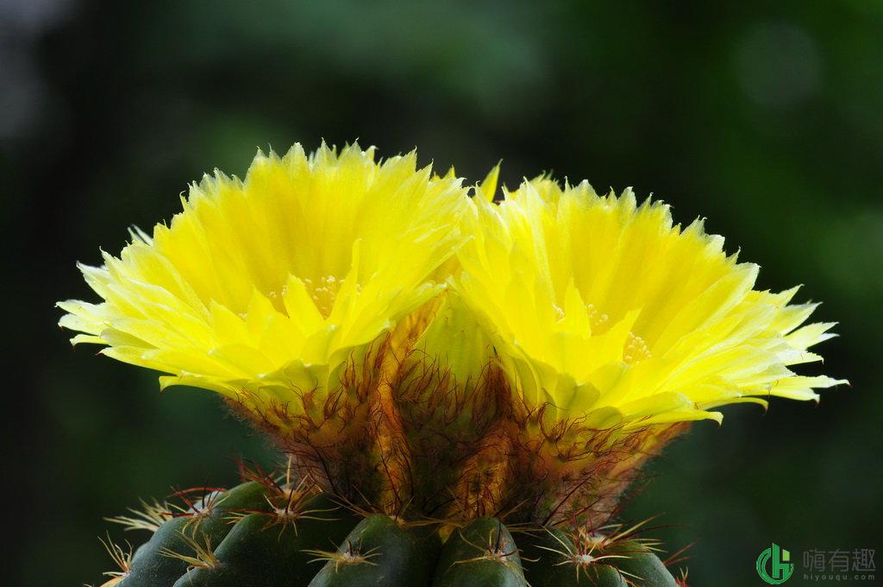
Q: Figure out the length of the yellow flower at (274, 272). Measure in centimeters. A rough figure will do. Spell it out.
A: Five centimetres
